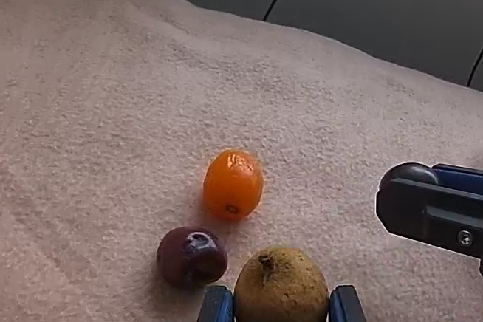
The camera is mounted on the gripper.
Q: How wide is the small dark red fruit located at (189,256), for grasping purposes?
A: ~0.024 meters.
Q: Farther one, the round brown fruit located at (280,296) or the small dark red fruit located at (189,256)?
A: The small dark red fruit.
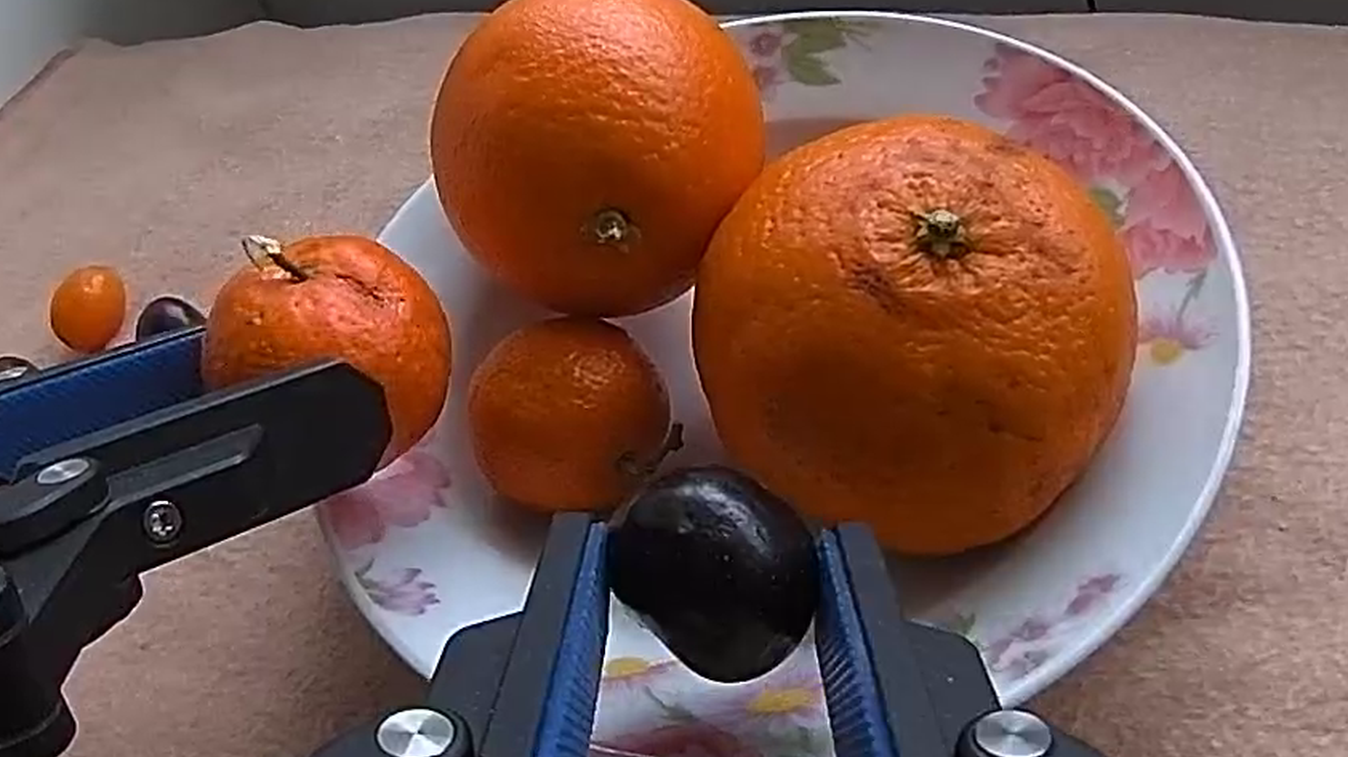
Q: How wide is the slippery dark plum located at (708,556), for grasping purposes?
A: ~0.026 meters.
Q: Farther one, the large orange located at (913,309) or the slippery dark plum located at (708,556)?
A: The large orange.
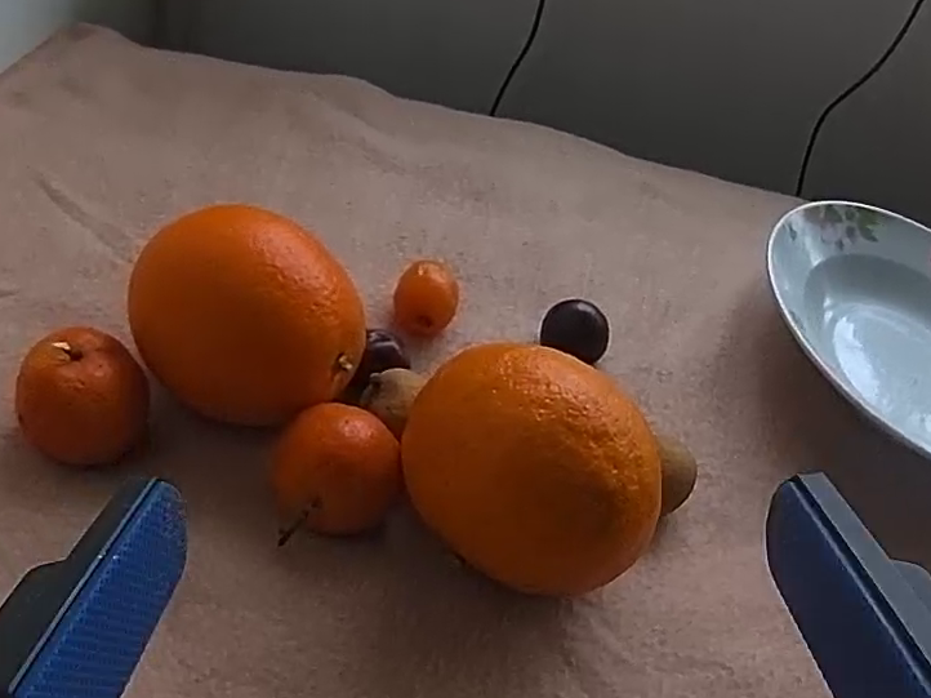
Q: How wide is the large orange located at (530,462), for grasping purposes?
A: ~0.068 meters.
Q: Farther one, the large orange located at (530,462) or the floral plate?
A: The floral plate.
